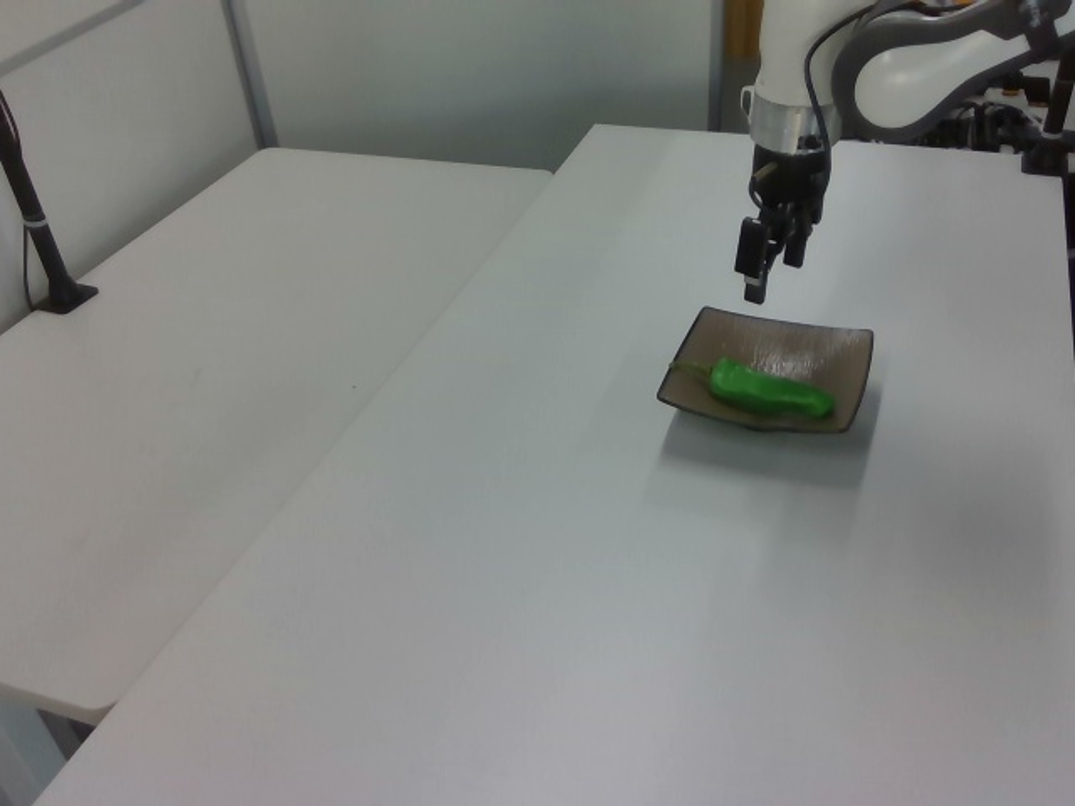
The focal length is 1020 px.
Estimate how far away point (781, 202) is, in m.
1.03
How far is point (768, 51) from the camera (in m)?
0.95
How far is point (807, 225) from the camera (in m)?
1.10
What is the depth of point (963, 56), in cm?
82.1
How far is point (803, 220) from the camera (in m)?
1.09
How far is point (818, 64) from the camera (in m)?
0.94
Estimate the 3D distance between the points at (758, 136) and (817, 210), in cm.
15.7
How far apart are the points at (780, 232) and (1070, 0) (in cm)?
34.5
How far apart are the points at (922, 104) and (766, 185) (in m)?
0.21
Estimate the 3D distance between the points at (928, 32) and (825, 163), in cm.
20.7
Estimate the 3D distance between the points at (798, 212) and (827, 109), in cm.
13.4
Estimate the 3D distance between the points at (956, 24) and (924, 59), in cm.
3.5
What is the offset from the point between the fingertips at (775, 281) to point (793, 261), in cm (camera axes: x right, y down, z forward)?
2.6, -2.5, 2.3
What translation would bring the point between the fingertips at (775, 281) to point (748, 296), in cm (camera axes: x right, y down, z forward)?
-3.8, 2.1, -3.8
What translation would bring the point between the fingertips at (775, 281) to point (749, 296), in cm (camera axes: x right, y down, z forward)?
-3.6, 2.1, -4.0
